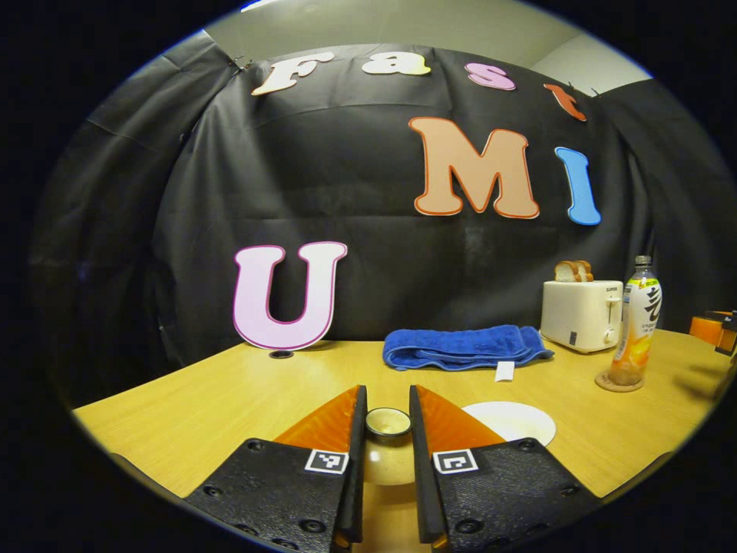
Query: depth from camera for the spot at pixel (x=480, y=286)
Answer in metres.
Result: I'd estimate 0.585 metres.
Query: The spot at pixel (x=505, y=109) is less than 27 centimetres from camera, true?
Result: no
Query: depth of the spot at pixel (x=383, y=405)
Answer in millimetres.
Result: Maybe 275 millimetres.
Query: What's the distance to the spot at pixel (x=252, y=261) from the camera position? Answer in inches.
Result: Looks like 23.1 inches.
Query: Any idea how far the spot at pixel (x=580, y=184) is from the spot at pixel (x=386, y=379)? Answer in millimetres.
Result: ~825 millimetres
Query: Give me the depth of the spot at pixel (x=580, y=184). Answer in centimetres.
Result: It's 49.8 centimetres away.
